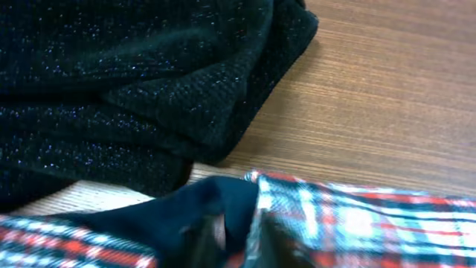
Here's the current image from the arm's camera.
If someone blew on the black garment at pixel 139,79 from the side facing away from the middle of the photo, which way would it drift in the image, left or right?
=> right
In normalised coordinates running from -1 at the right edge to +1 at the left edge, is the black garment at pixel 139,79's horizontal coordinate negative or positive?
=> positive
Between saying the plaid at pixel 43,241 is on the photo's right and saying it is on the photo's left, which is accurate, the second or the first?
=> the second
